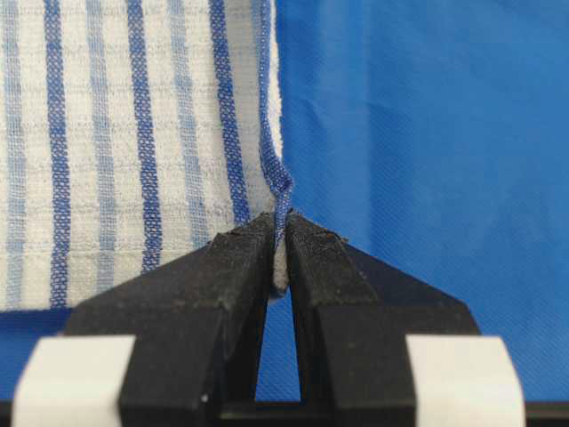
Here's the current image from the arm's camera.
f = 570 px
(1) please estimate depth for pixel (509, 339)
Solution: Approximately 197 mm.
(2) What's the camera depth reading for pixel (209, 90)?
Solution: Approximately 185 mm.
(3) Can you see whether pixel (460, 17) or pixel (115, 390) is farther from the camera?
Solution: Pixel (460, 17).
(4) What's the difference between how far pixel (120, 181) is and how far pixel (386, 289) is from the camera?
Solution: Approximately 79 mm.
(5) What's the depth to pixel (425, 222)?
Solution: Approximately 198 mm.
